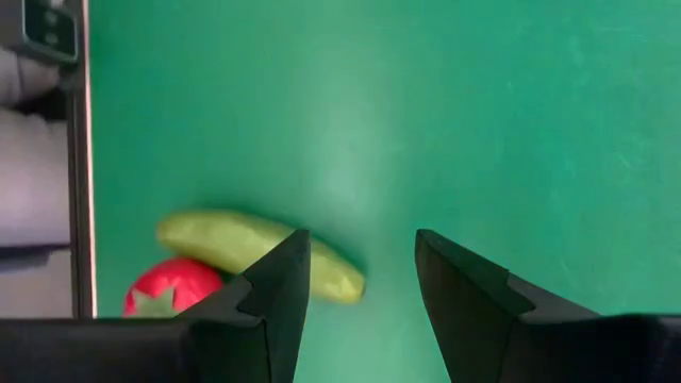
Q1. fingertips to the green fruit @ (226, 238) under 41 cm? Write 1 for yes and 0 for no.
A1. 1

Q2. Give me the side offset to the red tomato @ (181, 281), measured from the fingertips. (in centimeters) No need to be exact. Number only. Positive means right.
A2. -12

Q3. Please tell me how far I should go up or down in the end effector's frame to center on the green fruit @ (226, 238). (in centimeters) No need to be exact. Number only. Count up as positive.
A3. -6

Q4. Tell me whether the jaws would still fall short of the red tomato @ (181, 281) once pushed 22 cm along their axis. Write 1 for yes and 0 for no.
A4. 0

